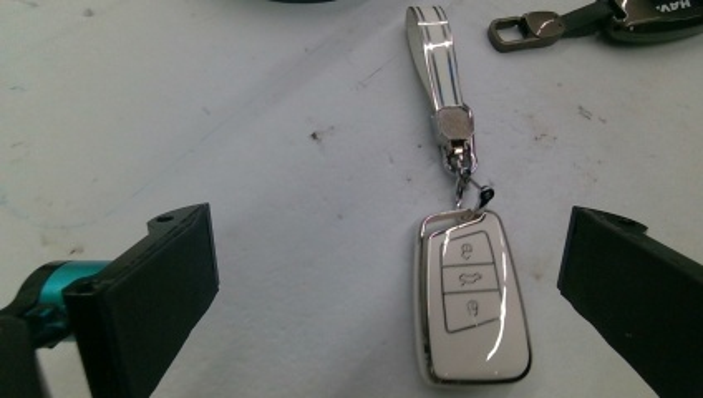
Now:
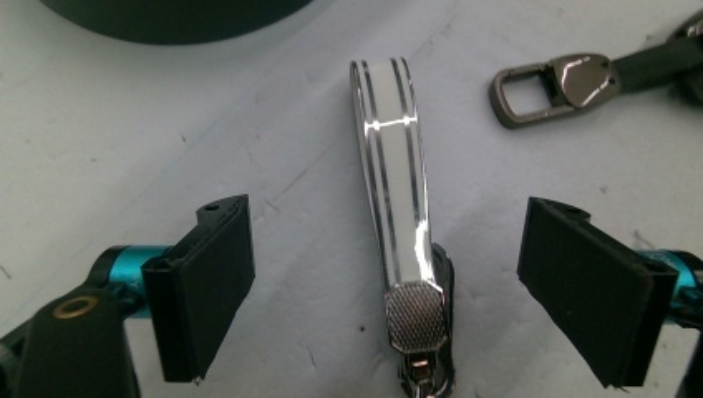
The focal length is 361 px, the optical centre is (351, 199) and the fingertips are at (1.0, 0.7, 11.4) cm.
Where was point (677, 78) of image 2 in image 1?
[600, 28]
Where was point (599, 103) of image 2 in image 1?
[554, 39]
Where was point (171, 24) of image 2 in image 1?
out of view
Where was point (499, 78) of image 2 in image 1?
[493, 24]
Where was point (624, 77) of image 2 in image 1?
[567, 23]
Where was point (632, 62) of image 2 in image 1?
[572, 15]
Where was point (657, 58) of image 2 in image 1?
[585, 13]
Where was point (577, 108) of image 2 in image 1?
[541, 38]
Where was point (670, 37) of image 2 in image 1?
[593, 4]
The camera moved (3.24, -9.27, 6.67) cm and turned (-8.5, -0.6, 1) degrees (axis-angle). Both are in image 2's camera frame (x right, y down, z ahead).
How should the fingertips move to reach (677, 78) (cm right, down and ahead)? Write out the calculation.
In image 1: (600, 28)
Lens distortion: small
Corrected for the turn = (600, 28) rotated by (8.5, 0.6, -1) degrees = (625, -50)
Parallax in y = -50 - 78 = -128 px
Pixels from centre = -50 - 199 = -249 px
Depth = (focal length · move down - pixels from centre · move ahead) / parallax = (361 · (-9.27) - (-249) · 6.67) / (-128) = (-3346.47 - (-1660.83)) / (-128) = -1685.64 / (-128) = 13.2 cm
Right of the camera = (x - centre x) · depth / focal length = (677 - 351) · 13.2 / 361 = 11.9 cm
Down from the camera = (y - centre y) · depth / focal length = (78 - 199) · 13.2 / 361 = -4.4 cm
From the fingertips = (right, down, depth) - fingertips = (11.9, -4.4, 13.2) - (1.0, 0.7, 11.4) = (10.9, -5.1, 1.8) cm
Between the fingers? no
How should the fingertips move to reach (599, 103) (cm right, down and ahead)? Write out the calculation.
In image 1: (554, 39)
Lens distortion: small
Corrected for the turn = (554, 39) rotated by (8.5, 0.6, -1) degrees = (573, -35)
Parallax in y = -35 - 103 = -138 px
Pixels from centre = -35 - 199 = -234 px
Depth = (focal length · move down - pixels from centre · move ahead) / parallax = (361 · (-9.27) - (-234) · 6.67) / (-138) = (-3346.47 - (-1560.78)) / (-138) = -1785.69 / (-138) = 12.9 cm
Right of the camera = (x - centre x) · depth / focal length = (599 - 351) · 12.9 / 361 = 8.9 cm
Down from the camera = (y - centre y) · depth / focal length = (103 - 199) · 12.9 / 361 = -3.4 cm
From the fingertips = (right, down, depth) - fingertips = (8.9, -3.4, 12.9) - (1.0, 0.7, 11.4) = (7.9, -4.1, 1.5) cm
Between the fingers? no
